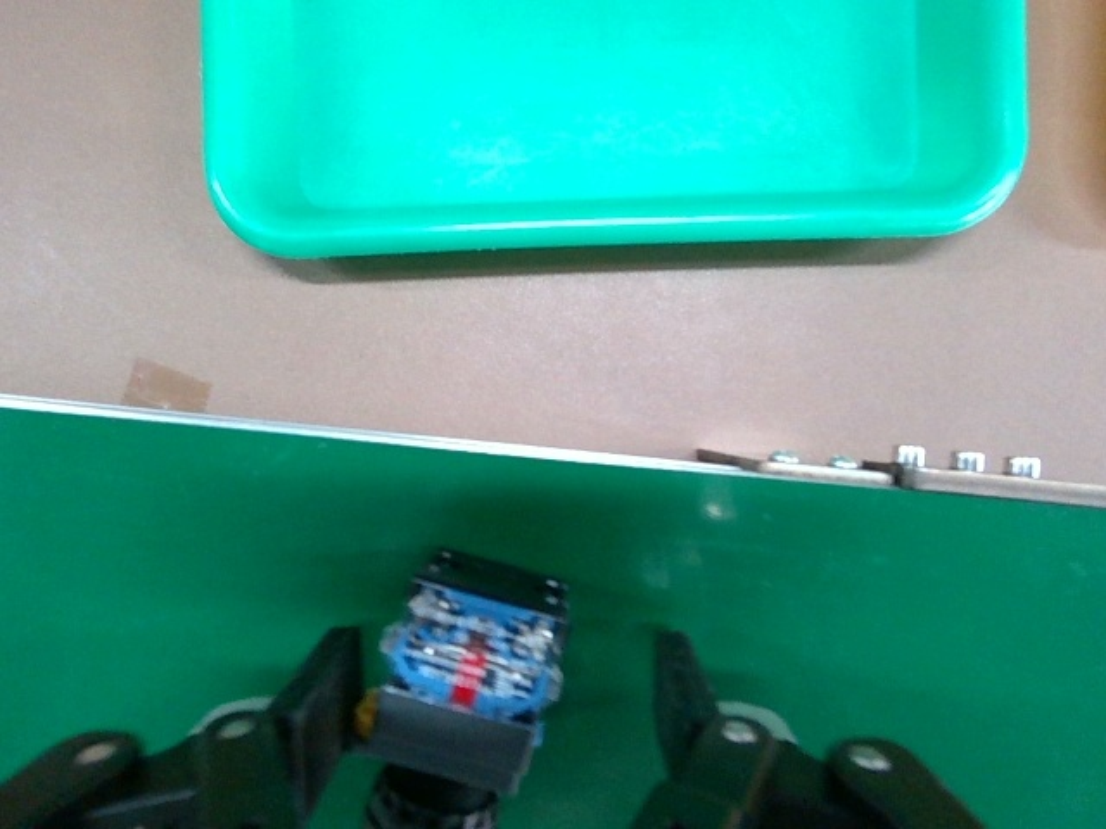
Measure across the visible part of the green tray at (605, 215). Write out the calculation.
Physical span ≈ 25.4 cm
Opposite edges: (203, 129), (1027, 129)
Span in the image = 1027 − 203 = 824 px
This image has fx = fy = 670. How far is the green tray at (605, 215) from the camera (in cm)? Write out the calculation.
Distance from the camera = focal length × physical span / span in the image = 670 × 25.4 / 824 = 20.7 cm
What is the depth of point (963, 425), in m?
0.224
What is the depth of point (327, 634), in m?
0.149
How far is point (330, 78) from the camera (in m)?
0.230
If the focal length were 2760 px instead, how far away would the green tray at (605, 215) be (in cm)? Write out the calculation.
Distance from the camera = focal length × physical span / span in the image = 2760 × 25.4 / 824 = 85.1 cm
